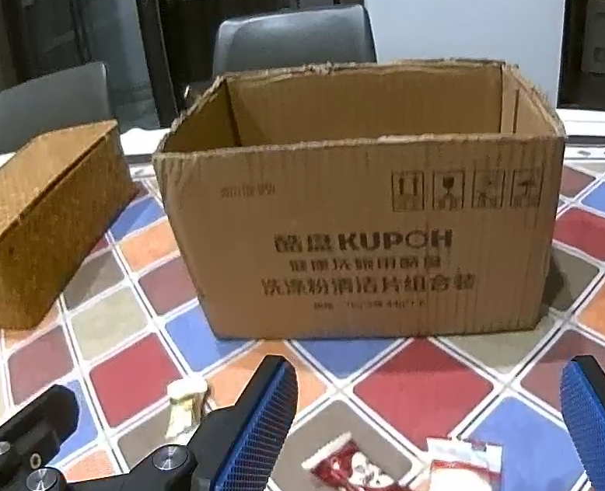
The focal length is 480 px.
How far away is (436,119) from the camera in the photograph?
0.364 m

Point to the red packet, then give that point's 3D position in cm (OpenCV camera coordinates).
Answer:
(357, 477), at (2.3, 12.0, 22.7)

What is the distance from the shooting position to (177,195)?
27.4 cm

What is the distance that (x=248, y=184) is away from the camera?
26.1 centimetres

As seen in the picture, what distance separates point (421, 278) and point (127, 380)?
0.748ft

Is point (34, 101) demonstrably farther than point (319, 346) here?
Yes

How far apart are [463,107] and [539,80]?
3.810 ft

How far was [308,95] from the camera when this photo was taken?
37.2 centimetres

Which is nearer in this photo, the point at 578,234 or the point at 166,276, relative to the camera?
the point at 578,234

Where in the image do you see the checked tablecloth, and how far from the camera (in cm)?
(421, 390), 28.5 cm

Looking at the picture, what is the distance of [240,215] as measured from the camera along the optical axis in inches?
10.81

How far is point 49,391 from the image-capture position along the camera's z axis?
0.148 metres

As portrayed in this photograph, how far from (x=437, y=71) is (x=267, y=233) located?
18.6 cm

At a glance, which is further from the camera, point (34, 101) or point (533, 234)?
point (34, 101)

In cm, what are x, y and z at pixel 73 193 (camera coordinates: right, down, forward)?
(-24.4, -5.1, 46.0)

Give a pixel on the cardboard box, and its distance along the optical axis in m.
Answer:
(366, 210), 0.259 m

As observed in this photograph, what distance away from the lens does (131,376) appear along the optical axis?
338 mm

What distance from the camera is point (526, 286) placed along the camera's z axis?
0.906 feet

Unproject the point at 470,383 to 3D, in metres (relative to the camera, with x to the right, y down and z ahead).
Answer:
(0.103, 0.089, 0.281)

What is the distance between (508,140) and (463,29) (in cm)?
122.8
